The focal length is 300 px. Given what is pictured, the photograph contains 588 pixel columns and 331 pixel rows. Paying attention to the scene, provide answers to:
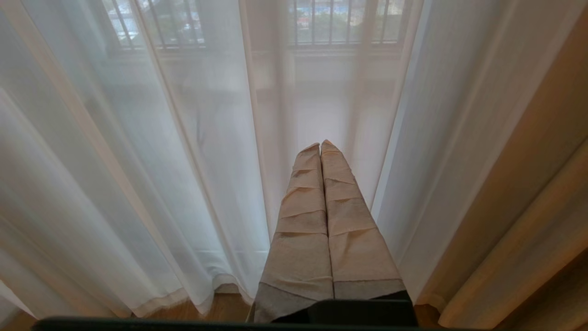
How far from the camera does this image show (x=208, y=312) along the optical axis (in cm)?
129.3

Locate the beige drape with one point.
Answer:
(528, 207)
